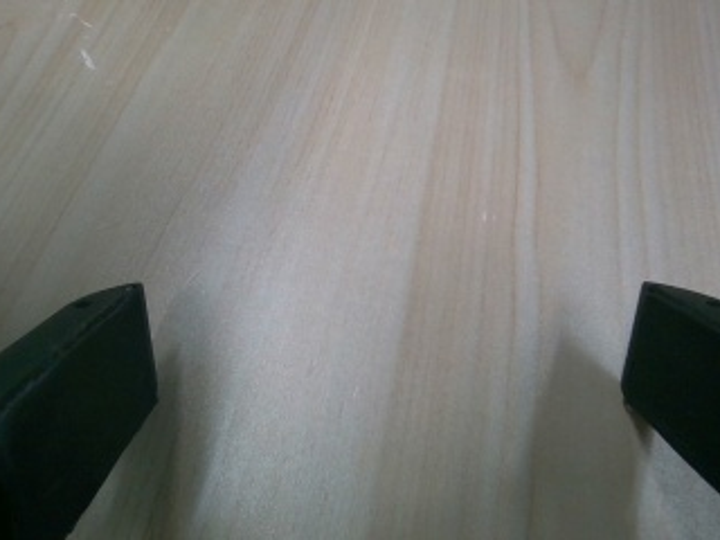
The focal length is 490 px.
Which is nearer to the camera, would you say: pixel (471, 354) or pixel (394, 52)?
Answer:
Pixel (471, 354).
From the camera, how far is pixel (561, 412)?
Answer:
0.098 meters.
How much distance separates the camera from pixel (399, 385)?
Answer:
0.099 meters.
Find the distance between pixel (622, 64) and pixel (520, 217).
Answer:
0.065 meters.
